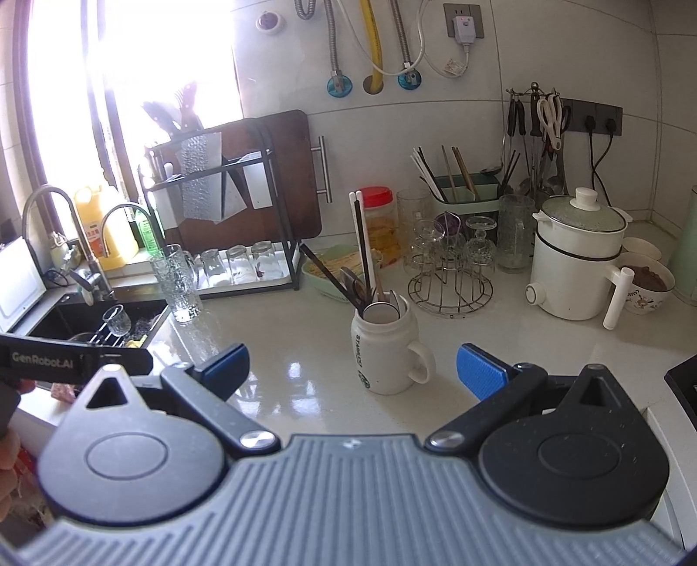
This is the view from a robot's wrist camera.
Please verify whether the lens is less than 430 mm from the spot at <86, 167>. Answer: no
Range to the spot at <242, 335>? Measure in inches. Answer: 22.6 in from the camera.
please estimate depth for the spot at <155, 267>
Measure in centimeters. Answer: About 58.8 cm from the camera.
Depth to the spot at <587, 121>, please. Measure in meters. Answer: It's 0.615 m away.
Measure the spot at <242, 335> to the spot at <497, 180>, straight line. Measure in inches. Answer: Approximately 25.6 in.
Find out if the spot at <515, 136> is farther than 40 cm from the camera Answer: yes
